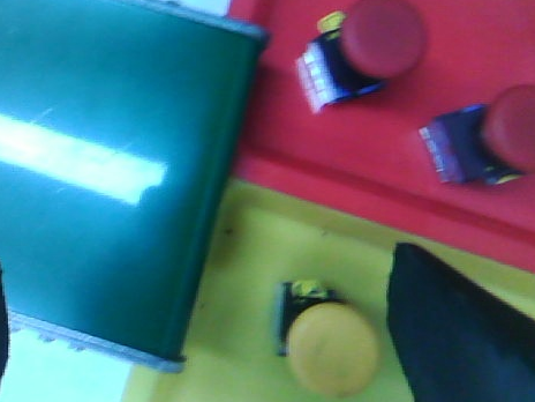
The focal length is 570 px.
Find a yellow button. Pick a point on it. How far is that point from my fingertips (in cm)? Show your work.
Where the fingertips would meet: pixel (206, 296), depth ≈ 11.7 cm
Yellow button: pixel (332, 341), depth ≈ 23.7 cm
Ahead = object depth − fingertip depth = 23.7 − 11.7 = 12.0 cm
Right of the fingertips ≈ 5.5 cm
Down from the fingertips ≈ 5.1 cm
Distance = √(ahead² + right² + down²) = √(12.0² + 5.5² + 5.1²) = 14.2 cm
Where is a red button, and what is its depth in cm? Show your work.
Location: (384, 31)
Edges: (341, 36), (427, 36)
Size in pixels = 427 − 341 = 86 px
Real size ≈ 3.6 cm
Depth = focal length × real size / size in pixels = 570 × 3.6 / 86 = 23.9 cm
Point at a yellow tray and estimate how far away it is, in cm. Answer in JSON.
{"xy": [273, 237], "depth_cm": 31.4}
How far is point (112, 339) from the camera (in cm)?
23.8
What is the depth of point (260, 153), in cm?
30.2
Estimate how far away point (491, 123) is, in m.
0.24
